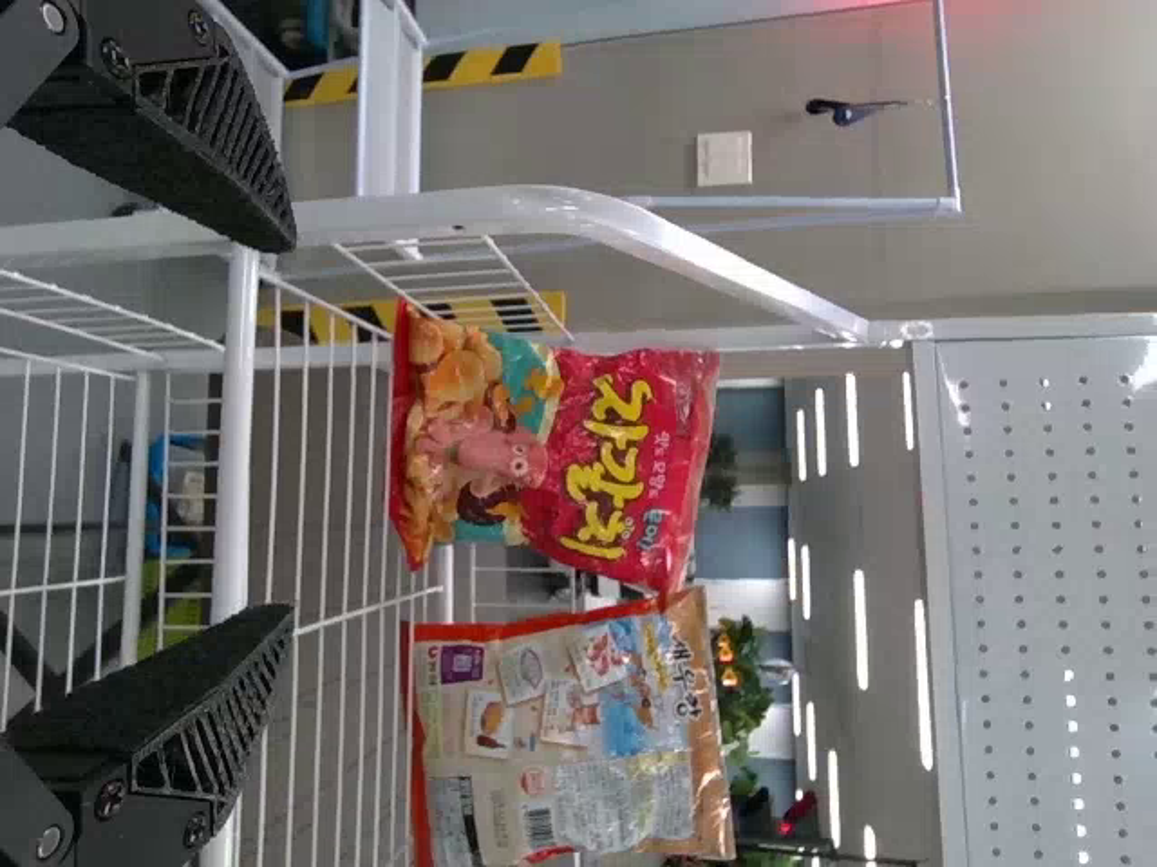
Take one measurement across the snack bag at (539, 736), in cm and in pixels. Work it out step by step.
Physical size ≈ 20.1 cm
Edge pixels: (412, 747), (719, 722)
Size in pixels = √((719 − 412)² + (747 − 722)²) = 308 px
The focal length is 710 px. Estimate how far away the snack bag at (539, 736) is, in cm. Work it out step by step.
Distance = focal length × physical size / size in pixels = 710 × 20.1 / 308 = 46.3 cm
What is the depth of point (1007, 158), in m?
1.471
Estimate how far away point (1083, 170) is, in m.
1.436
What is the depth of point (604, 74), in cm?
166.8
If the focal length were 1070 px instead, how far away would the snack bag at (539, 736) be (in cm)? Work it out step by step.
Distance = focal length × physical size / size in pixels = 1070 × 20.1 / 308 = 69.8 cm
